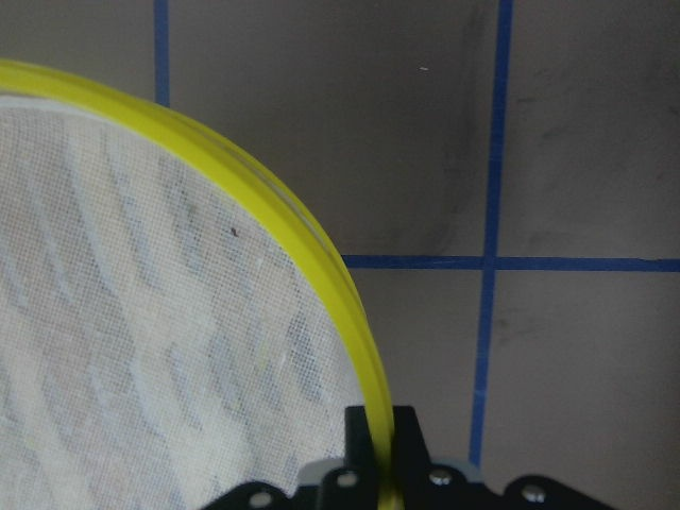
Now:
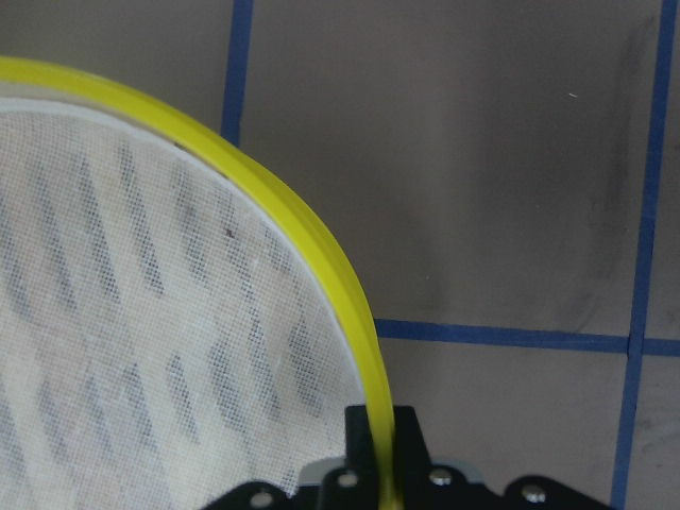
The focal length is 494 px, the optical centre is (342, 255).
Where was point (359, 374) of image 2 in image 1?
moved
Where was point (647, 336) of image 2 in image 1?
[498, 255]
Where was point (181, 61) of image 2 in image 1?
[121, 75]
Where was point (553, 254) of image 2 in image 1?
[415, 196]
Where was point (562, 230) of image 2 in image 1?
[422, 176]
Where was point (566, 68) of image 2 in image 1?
[417, 46]
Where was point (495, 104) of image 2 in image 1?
[360, 82]
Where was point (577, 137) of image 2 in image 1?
[430, 102]
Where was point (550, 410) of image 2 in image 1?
[421, 314]
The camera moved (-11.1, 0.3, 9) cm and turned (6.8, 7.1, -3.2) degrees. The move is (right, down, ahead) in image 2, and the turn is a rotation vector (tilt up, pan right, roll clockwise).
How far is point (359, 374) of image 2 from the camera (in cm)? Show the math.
Same point in image 1: it moved, so can't triangulate
Estimated depth ≈ 13.2 cm
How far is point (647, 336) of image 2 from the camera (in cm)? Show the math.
Same point in image 1: (498, 255)
Lens distortion: small
With the camera's turn undone = (498, 255) rotated by (-6.8, -7.1, 3.2) degrees = (432, 320)
Shift in x = 432 - 647 = -215 px
Pixels from centre = 432 - 342 = 90 px
Depth = (focal length × move right - pixels from centre × move ahead) / shift = (494 × (-11.1) - 90 × 9) / (-215) = (-5483.4 - 810) / (-215) = -6293.4 / (-215) = 29.3 cm
